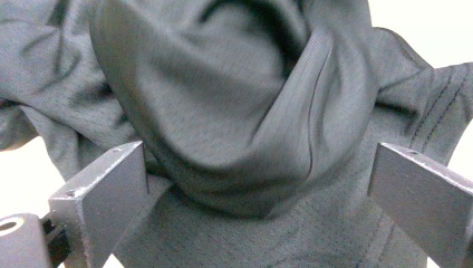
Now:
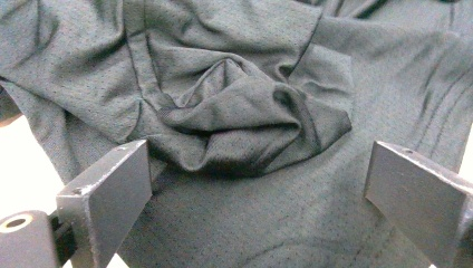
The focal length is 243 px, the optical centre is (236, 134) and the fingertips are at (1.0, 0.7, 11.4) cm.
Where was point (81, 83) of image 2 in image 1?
[96, 109]
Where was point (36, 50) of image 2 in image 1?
[56, 79]
